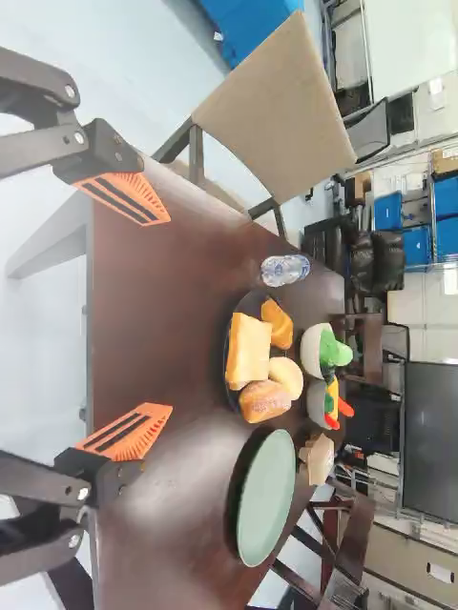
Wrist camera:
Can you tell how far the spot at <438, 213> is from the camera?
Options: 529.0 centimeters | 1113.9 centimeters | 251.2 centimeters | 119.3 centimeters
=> 251.2 centimeters
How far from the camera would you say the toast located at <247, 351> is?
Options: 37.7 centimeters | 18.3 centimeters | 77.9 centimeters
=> 37.7 centimeters
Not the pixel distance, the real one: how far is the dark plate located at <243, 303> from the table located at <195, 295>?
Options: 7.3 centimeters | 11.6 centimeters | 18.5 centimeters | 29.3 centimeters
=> 11.6 centimeters
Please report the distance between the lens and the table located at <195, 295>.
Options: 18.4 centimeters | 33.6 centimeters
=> 33.6 centimeters
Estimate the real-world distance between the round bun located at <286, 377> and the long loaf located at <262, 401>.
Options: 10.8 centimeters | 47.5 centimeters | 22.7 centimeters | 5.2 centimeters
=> 10.8 centimeters
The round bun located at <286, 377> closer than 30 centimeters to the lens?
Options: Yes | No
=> No
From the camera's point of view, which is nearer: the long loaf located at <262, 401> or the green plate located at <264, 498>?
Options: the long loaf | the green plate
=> the long loaf
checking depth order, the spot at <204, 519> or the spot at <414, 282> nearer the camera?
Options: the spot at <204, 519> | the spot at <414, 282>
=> the spot at <204, 519>
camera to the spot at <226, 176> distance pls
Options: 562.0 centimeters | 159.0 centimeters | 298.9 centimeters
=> 159.0 centimeters
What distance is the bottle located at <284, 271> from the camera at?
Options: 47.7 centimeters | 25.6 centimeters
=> 47.7 centimeters
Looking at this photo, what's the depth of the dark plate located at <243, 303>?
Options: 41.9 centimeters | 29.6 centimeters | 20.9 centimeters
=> 41.9 centimeters
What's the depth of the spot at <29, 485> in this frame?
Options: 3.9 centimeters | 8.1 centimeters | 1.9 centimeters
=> 8.1 centimeters
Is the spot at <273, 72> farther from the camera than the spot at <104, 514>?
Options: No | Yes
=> Yes
